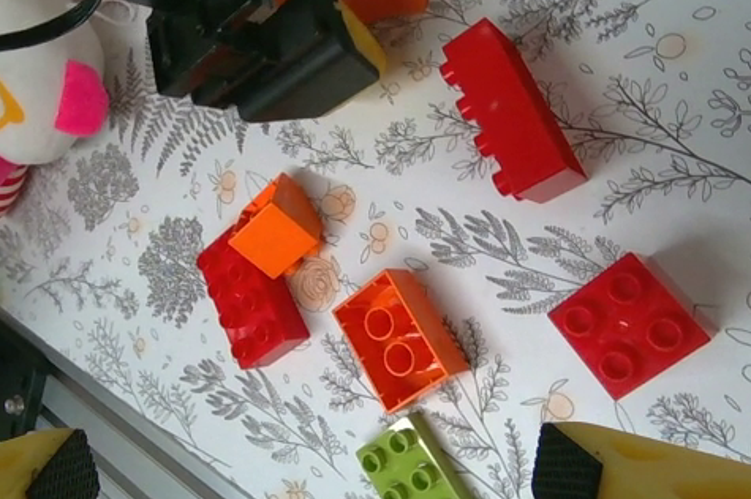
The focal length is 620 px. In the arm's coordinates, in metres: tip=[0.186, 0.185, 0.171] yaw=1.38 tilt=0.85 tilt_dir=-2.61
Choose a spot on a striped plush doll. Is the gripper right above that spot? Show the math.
Striped plush doll: at (2, 95)
Spot straight below the gripper: (581, 370)
Gap right in the picture ≈ -0.275 m
Gap up in the picture ≈ 0.147 m
Picture right, in the arm's axes = (cos(yaw), sin(yaw)) = (cos(1.38), sin(1.38)) = (0.190, 0.982)
Picture up, in the arm's axes = (-sin(yaw), cos(yaw)) = (-0.982, 0.190)
Move = gap right × picture right + gap up × picture up = -0.275 × (0.190, 0.982) + 0.147 × (-0.982, 0.190) = (-0.197, -0.242) m
Target = tip + move = (0.186, 0.185) + (-0.197, -0.242) = (-0.011, -0.057) m
Distance to move = √((-0.197)² + (-0.242)²) = 0.312 m
Lined up (within 0.02 m)? 0.312 ≥ 0.02, so no
